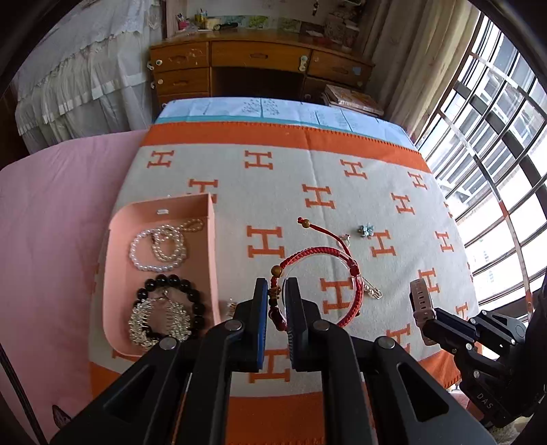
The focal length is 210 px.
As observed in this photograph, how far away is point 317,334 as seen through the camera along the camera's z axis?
2.94 inches

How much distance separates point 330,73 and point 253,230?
1.026 meters

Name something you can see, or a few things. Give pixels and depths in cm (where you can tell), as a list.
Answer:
- black bead bracelet (191, 294)
- silver leaf brooch (157, 318): 19.4 cm
- pearl strand (157, 246)
- wooden desk (260, 65): 80.7 cm
- red cord bracelet (318, 284)
- pink tray (212, 240)

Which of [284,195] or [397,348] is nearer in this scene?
[397,348]

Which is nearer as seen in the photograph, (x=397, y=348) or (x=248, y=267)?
(x=397, y=348)

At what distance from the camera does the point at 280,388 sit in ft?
0.609

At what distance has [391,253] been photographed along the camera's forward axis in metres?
0.281

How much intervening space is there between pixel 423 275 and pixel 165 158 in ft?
1.549

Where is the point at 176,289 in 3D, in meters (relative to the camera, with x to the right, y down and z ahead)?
(-0.111, 0.066, 0.220)

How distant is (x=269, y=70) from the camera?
900mm

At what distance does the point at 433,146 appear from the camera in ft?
2.374

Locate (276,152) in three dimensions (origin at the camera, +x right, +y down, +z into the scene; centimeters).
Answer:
(0.8, -13.8, 34.8)

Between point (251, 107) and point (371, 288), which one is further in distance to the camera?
point (251, 107)

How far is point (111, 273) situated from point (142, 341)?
8.5cm

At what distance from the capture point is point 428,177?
0.393 m

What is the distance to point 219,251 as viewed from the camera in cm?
25.3

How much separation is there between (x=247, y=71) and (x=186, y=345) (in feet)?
4.104

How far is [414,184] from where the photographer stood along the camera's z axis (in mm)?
367
